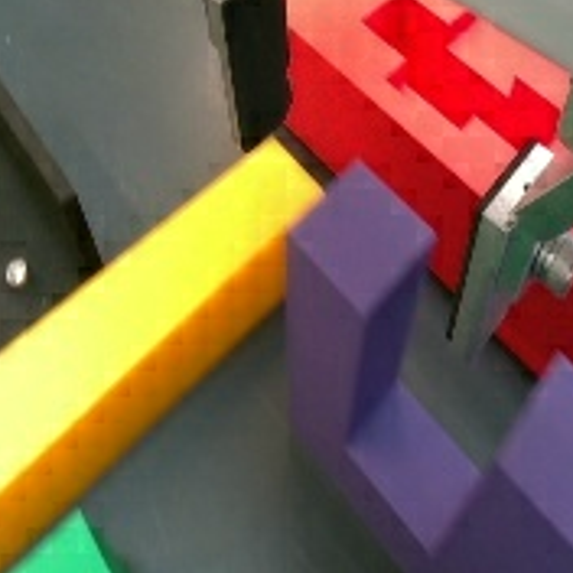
<question>Measure point (314, 268) to point (239, 193), straight line. Use meters. Leave out the unit.</question>
<answer>0.102</answer>
<question>Check: point (294, 506) nearer than 0.09m to camera?</question>
<answer>no</answer>
<question>Is distance camera to point (24, 463) smaller than 0.4m?</question>
<answer>yes</answer>
<question>which is deeper point (56, 349) or point (24, 314)</question>
<answer>point (24, 314)</answer>
<question>In terms of distance to the camera, which is greater: point (314, 268) or point (209, 525)?</question>
<answer>point (209, 525)</answer>
<question>Point (294, 506) to point (209, 525), how far in meters? Leave out the unit.</question>
<answer>0.034</answer>
